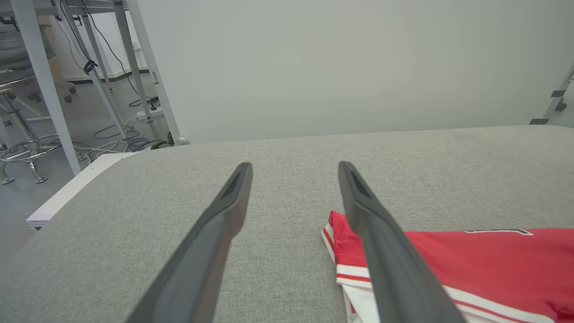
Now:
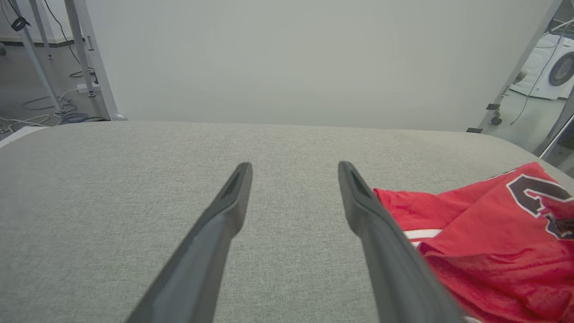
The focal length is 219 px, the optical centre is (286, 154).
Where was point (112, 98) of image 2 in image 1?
[175, 123]
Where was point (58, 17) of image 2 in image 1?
[117, 54]
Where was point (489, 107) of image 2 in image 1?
[553, 95]
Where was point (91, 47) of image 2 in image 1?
[156, 81]
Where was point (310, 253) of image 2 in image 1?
hidden
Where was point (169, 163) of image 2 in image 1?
hidden
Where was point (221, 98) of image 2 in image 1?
[270, 114]
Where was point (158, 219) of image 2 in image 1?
[248, 233]
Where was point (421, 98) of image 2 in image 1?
[476, 93]
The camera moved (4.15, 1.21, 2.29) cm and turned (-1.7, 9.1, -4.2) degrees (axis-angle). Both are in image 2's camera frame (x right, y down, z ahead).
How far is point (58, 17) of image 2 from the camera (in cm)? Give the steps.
Match in image 1: (117, 54)
Lens distortion: too large to triangulate
Depth ≈ 200.9 cm
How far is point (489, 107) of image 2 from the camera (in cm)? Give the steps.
Match in image 1: (553, 95)
Lens distortion: too large to triangulate
Depth ≈ 70.6 cm
